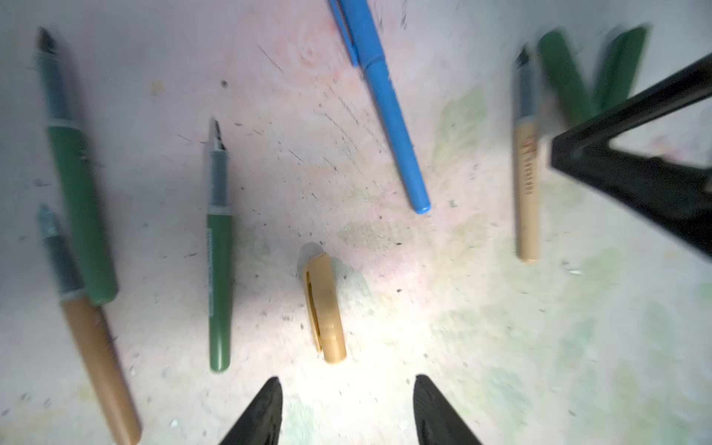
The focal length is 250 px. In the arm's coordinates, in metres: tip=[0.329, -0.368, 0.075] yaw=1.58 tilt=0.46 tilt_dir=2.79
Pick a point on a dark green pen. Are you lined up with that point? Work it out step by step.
Dark green pen: at (218, 210)
Going straight down, the gripper lands at: (335, 335)
Offset right in the picture: about -0.058 m
Offset up in the picture: about 0.063 m
Picture right, in the arm's axes = (cos(yaw), sin(yaw)) = (cos(1.58), sin(1.58)) = (-0.009, 1.000)
Picture up, in the arm's axes = (-sin(yaw), cos(yaw)) = (-1.000, -0.009)
Move = offset right * picture right + offset up * picture up = -0.058 * (-0.009, 1.000) + 0.063 * (-1.000, -0.009) = (-0.062, -0.059) m
New position = tip + move = (0.329, -0.368) + (-0.062, -0.059) = (0.267, -0.427) m
Length of the move = sqrt((-0.062)^2 + (-0.059)^2) = 0.086 m
Lined up (within 0.02 m)? 0.086 >= 0.02, so no
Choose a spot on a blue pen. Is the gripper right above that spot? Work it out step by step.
Blue pen: at (357, 28)
Going straight down, the gripper lands at: (335, 335)
Offset right in the picture: about 0.010 m
Offset up in the picture: about 0.146 m
Picture right, in the arm's axes = (cos(yaw), sin(yaw)) = (cos(1.58), sin(1.58)) = (-0.009, 1.000)
Picture up, in the arm's axes = (-sin(yaw), cos(yaw)) = (-1.000, -0.009)
Move = offset right * picture right + offset up * picture up = 0.010 * (-0.009, 1.000) + 0.146 * (-1.000, -0.009) = (-0.146, 0.009) m
New position = tip + move = (0.329, -0.368) + (-0.146, 0.009) = (0.183, -0.359) m
Length of the move = sqrt((-0.146)^2 + 0.009^2) = 0.146 m
Lined up (within 0.02 m)? 0.146 >= 0.02, so no
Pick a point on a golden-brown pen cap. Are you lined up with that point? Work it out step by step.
Golden-brown pen cap: at (317, 274)
Going straight down, the gripper lands at: (335, 335)
Offset right in the picture: about -0.010 m
Offset up in the picture: about 0.031 m
Picture right, in the arm's axes = (cos(yaw), sin(yaw)) = (cos(1.58), sin(1.58)) = (-0.009, 1.000)
Picture up, in the arm's axes = (-sin(yaw), cos(yaw)) = (-1.000, -0.009)
Move = offset right * picture right + offset up * picture up = -0.010 * (-0.009, 1.000) + 0.031 * (-1.000, -0.009) = (-0.031, -0.010) m
New position = tip + move = (0.329, -0.368) + (-0.031, -0.010) = (0.298, -0.378) m
Length of the move = sqrt((-0.031)^2 + (-0.010)^2) = 0.033 m
Lined up (within 0.02 m)? 0.033 >= 0.02, so no
